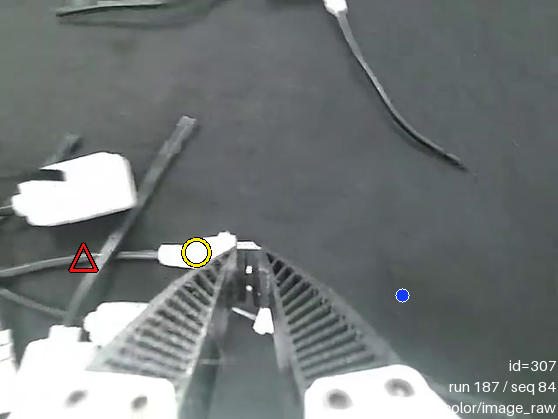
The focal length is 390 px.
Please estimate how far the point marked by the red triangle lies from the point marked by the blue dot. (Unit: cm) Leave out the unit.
17.1
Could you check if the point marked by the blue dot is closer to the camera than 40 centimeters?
Yes.
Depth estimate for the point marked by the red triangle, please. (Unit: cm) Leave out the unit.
21.4
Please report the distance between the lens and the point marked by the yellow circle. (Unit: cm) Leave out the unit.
21.1
